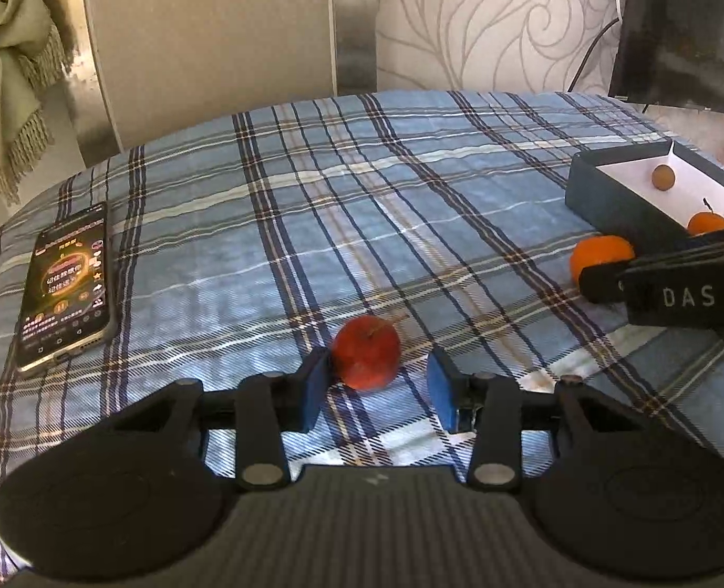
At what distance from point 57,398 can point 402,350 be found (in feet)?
0.604

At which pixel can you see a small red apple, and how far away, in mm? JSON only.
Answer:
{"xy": [366, 353], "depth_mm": 152}

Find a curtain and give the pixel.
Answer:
(2, 51)

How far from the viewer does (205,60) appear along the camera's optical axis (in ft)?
1.213

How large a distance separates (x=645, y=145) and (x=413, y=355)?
0.296 m

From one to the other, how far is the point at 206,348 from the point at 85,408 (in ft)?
0.244

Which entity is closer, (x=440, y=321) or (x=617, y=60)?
(x=440, y=321)

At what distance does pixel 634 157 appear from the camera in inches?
10.51

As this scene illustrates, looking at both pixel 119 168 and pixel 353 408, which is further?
pixel 119 168

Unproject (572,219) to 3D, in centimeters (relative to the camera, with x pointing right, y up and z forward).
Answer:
(15.1, 5.1, 24.8)

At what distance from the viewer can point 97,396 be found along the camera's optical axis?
15.9 centimetres

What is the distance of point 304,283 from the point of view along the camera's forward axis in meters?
0.213

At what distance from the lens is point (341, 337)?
0.512 ft

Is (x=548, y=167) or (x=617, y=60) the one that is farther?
(x=617, y=60)

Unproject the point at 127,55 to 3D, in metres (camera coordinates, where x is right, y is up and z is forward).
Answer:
(-0.275, 0.265, 0.329)

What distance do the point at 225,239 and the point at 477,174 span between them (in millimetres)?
197

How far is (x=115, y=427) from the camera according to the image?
0.233 feet

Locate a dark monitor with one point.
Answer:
(690, 25)

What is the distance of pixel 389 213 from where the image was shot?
10.11 inches

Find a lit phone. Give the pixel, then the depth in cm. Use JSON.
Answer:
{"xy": [68, 285], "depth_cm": 20.7}

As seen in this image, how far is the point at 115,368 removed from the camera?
172 mm
